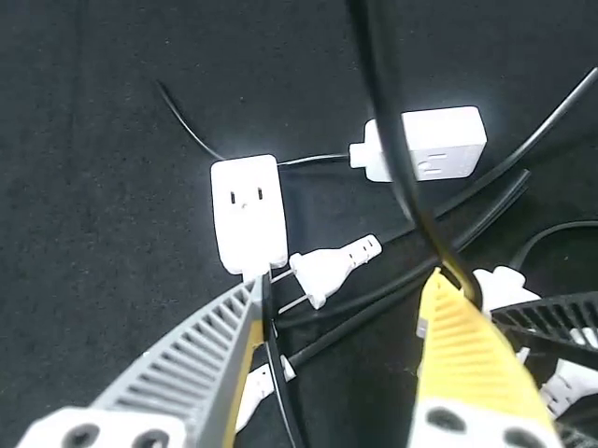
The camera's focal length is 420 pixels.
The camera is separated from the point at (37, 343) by 0.18 metres.
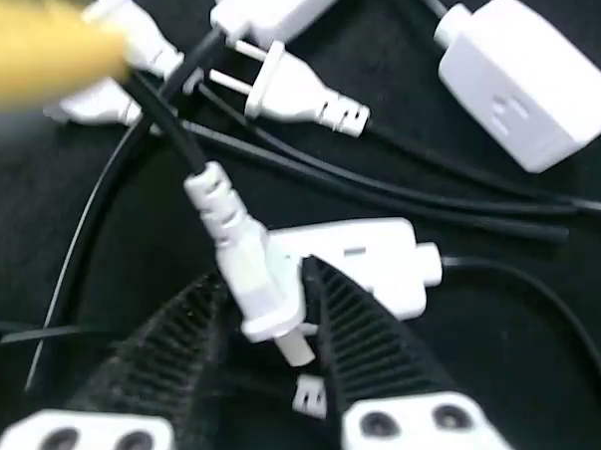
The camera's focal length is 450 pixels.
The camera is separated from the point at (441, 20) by 0.15 metres.
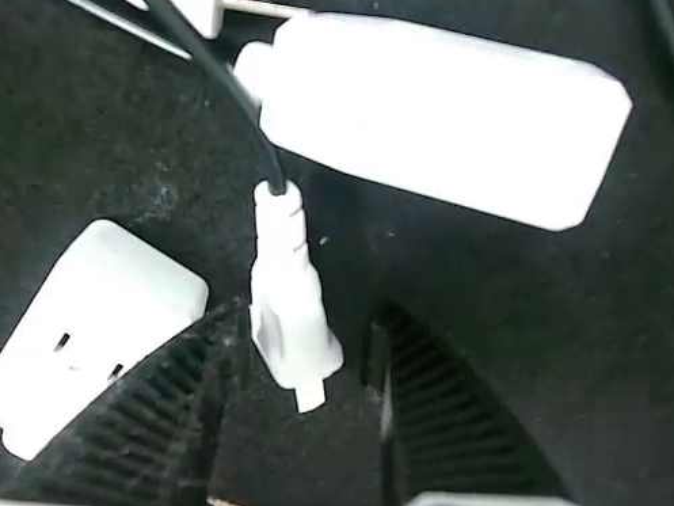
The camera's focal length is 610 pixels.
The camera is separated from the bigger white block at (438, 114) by 0.08 metres.
